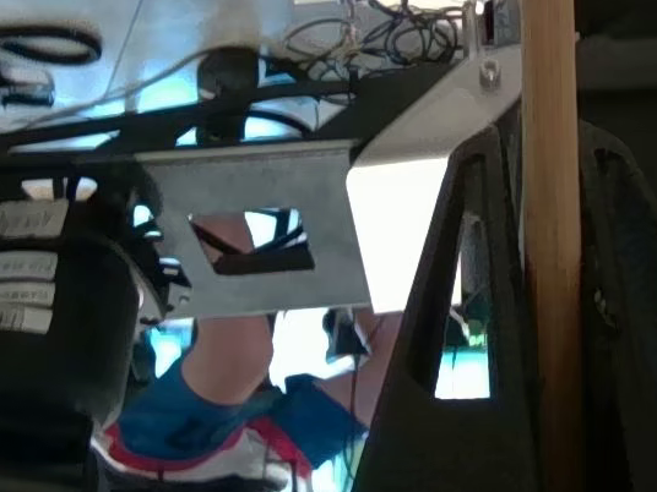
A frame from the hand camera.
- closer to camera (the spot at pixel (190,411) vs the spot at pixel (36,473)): the spot at pixel (36,473)
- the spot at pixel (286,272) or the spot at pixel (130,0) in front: the spot at pixel (286,272)
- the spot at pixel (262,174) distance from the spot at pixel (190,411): 1055 millimeters
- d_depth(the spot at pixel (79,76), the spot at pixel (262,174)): 998 millimeters
